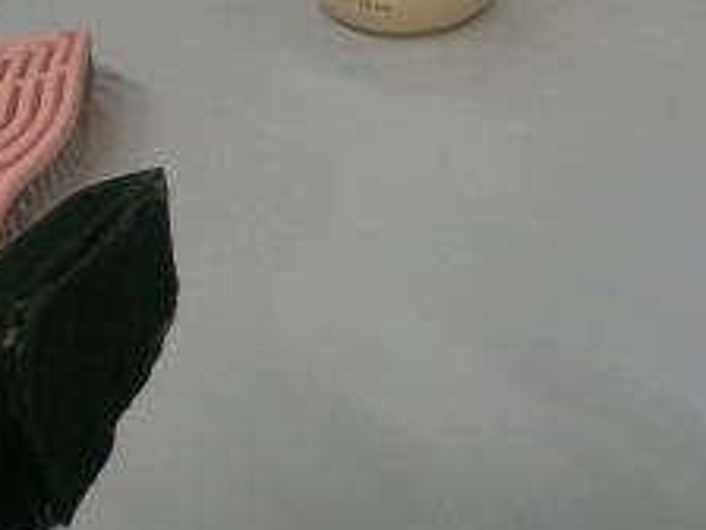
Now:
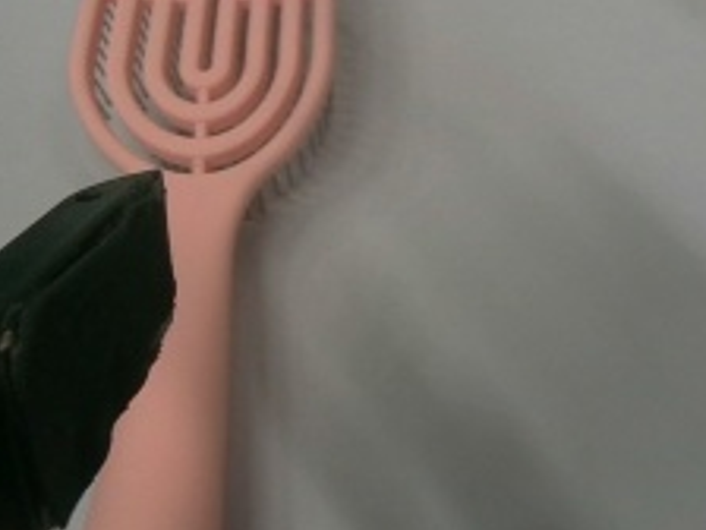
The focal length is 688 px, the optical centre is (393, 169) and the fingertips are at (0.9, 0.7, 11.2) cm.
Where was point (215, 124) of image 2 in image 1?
out of view
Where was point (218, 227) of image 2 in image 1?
out of view
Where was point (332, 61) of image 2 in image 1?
[76, 102]
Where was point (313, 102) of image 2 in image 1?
[61, 124]
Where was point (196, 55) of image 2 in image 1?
out of view
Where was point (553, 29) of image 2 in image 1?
[257, 97]
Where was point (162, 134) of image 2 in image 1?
out of view
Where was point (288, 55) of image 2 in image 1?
[46, 106]
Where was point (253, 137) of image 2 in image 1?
[17, 153]
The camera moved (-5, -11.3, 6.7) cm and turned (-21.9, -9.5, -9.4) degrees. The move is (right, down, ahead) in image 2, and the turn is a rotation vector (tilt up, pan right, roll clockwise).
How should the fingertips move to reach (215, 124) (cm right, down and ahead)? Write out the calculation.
Match in image 1: out of view, so can't triangulate
Depth ≈ 18.3 cm
Right of the camera = (x − centre x) × depth / focal length = (215 − 393) × 18.3 / 688 = -4.7 cm
Down from the camera = (y − centre y) × depth / focal length = (124 − 169) × 18.3 / 688 = -1.2 cm
Offset = (right, down, depth) − fingertips = (-4.7, -1.2, 18.3) − (0.9, 0.7, 11.2) = (-5.6, -1.9, 7.1) cm
Would closing now pinch that exact spot? no
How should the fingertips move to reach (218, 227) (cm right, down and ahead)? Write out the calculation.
Match in image 1: out of view, so can't triangulate
Depth ≈ 17.2 cm
Right of the camera = (x − centre x) × depth / focal length = (218 − 393) × 17.2 / 688 = -4.4 cm
Down from the camera = (y − centre y) × depth / focal length = (227 − 169) × 17.2 / 688 = 1.4 cm
Offset = (right, down, depth) − fingertips = (-4.4, 1.4, 17.2) − (0.9, 0.7, 11.2) = (-5.3, 0.7, 6.0) cm
Would closing now pinch that exact spot? no
